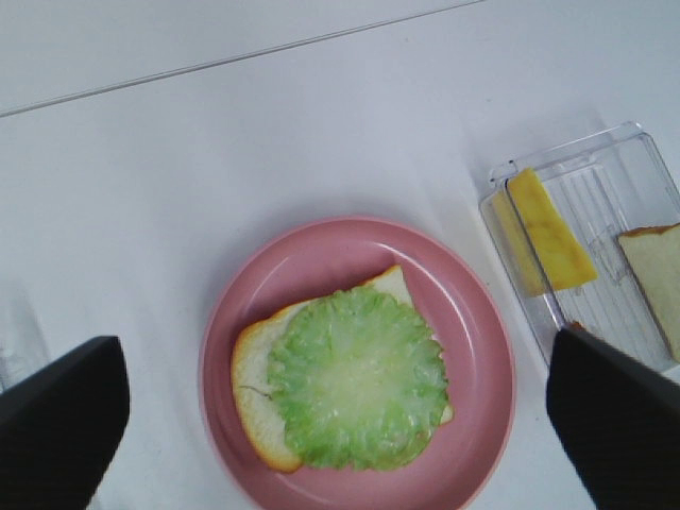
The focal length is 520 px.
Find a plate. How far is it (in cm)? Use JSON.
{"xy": [326, 255], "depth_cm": 37.1}
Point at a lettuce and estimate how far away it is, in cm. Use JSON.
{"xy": [357, 376], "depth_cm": 34.0}
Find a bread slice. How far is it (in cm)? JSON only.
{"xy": [262, 424], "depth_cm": 32.6}
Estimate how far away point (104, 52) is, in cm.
37.6
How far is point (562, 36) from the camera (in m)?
0.460
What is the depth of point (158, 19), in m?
0.389
